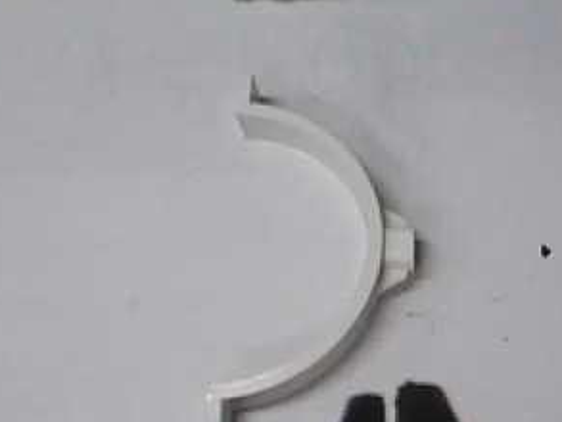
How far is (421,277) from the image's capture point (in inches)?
14.40

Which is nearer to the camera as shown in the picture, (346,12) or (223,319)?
(223,319)

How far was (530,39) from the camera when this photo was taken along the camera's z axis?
404 millimetres

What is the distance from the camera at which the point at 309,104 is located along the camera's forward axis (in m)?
0.405

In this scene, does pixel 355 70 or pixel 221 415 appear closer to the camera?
pixel 221 415

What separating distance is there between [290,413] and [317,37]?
0.546 feet

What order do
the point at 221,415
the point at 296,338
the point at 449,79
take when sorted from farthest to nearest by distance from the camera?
the point at 449,79 > the point at 296,338 > the point at 221,415

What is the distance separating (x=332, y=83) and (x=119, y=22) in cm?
10.2

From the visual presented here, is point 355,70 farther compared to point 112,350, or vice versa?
point 355,70

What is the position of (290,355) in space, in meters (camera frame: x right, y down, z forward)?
(0.004, 0.055, 0.359)

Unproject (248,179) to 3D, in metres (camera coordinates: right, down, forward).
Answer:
(-0.013, -0.013, 0.394)

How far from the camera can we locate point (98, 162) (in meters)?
0.406

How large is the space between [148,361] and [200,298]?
0.030 meters

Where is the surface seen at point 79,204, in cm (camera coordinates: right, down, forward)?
(-8.1, -0.3, 39.9)

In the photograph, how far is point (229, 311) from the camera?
1.215 ft

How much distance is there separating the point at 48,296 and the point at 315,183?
0.113 meters

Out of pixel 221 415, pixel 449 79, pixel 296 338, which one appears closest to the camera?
pixel 221 415

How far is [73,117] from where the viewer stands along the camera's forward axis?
417mm

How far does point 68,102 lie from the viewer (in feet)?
1.380

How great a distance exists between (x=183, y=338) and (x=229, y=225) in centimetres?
4.9

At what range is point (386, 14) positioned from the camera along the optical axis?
0.419 m

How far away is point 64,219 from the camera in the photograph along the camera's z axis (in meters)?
0.397

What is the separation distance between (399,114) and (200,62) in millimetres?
92
